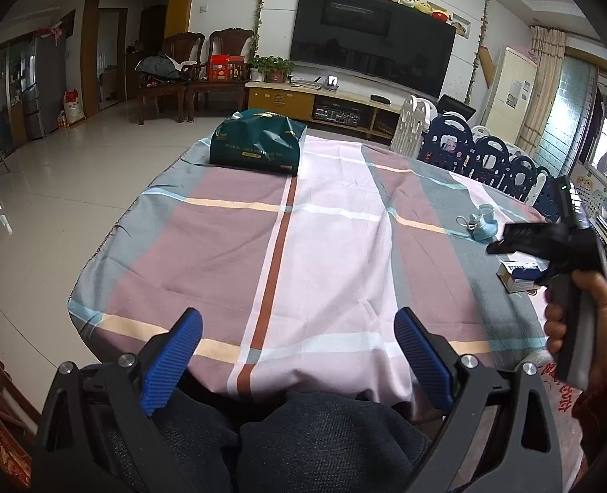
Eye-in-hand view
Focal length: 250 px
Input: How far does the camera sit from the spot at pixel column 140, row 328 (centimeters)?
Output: Roughly 15.6 centimeters
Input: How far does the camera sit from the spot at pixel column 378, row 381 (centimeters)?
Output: Roughly 16.7 centimeters
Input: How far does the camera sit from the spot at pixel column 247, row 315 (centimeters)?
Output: Roughly 20.0 centimeters
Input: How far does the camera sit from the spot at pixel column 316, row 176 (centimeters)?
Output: Roughly 40.6 centimeters
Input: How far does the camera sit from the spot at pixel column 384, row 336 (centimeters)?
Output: Roughly 20.3 centimeters
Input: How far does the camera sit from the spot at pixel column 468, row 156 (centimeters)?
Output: Roughly 132.6 centimeters
